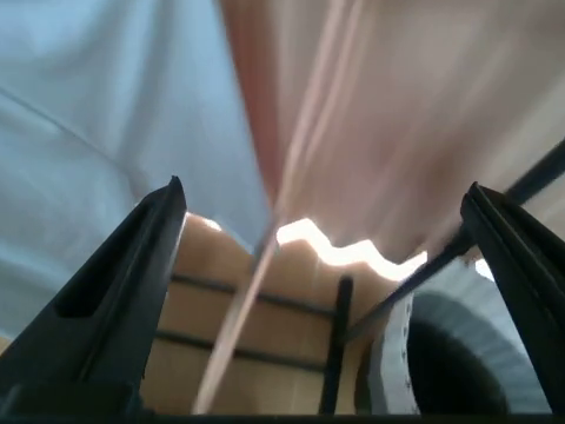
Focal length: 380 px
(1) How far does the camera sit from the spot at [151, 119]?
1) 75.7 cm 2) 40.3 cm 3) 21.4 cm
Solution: 2)
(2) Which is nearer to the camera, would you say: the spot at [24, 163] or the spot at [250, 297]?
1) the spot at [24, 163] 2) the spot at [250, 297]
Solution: 1)
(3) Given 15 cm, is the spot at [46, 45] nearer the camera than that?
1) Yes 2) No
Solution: 2)
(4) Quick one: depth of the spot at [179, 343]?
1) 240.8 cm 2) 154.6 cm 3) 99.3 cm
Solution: 3)
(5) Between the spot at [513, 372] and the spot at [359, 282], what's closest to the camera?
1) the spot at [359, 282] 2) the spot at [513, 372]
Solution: 2)
